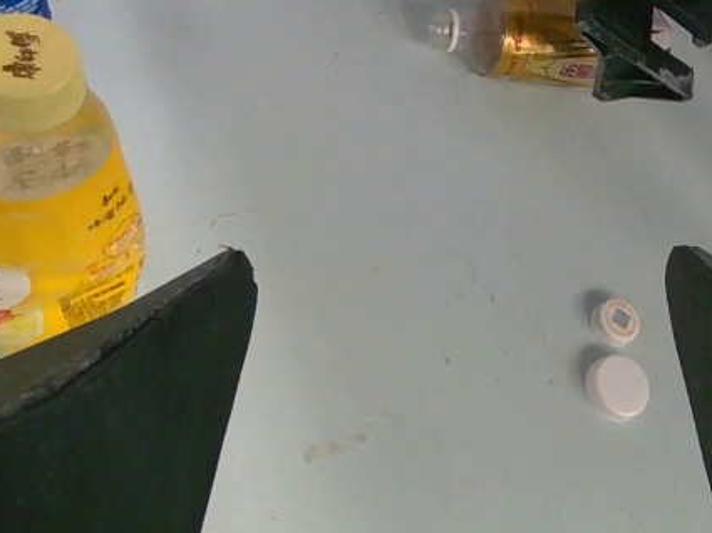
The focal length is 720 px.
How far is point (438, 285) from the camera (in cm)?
44.9
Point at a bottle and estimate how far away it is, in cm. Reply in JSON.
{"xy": [37, 185], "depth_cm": 22.0}
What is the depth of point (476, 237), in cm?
47.6
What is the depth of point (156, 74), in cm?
45.1
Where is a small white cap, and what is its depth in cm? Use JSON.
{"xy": [619, 389], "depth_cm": 44.6}
